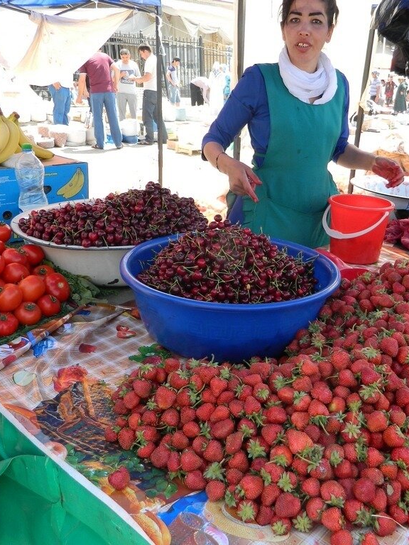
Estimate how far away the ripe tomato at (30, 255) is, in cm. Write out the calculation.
Edge pixels: (25, 244), (38, 265)
Physical size ≈ 10.0 cm
Apparent size = sqrt((38 - 25)^2 + (265 - 244)^2) = 25 px
Focal length ≈ 470 px
Distance from the camera = focal length * physical size / apparent size = 470 * 10.0 / 25 = 188.0 cm
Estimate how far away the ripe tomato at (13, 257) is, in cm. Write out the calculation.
Edge pixels: (1, 255), (26, 257)
Physical size ≈ 9.7 cm
Apparent size = sqrt((26 - 1)^2 + (257 - 255)^2) = 25 px
Distance from the camera = focal length * physical size / apparent size = 470 * 9.7 / 25 = 182.4 cm
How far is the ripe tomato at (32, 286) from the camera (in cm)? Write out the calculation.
Edge pixels: (18, 286), (45, 286)
Physical size ≈ 10.2 cm
Apparent size = 45 - 18 = 27 px
Distance from the camera = focal length * physical size / apparent size = 470 * 10.2 / 27 = 177.6 cm
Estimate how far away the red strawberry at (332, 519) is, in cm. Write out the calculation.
Edge pixels: (332, 507), (332, 532)
Physical size ≈ 5.1 cm
Apparent size = 532 - 507 = 25 px
Distance from the camera = focal length * physical size / apparent size = 470 * 5.1 / 25 = 95.9 cm
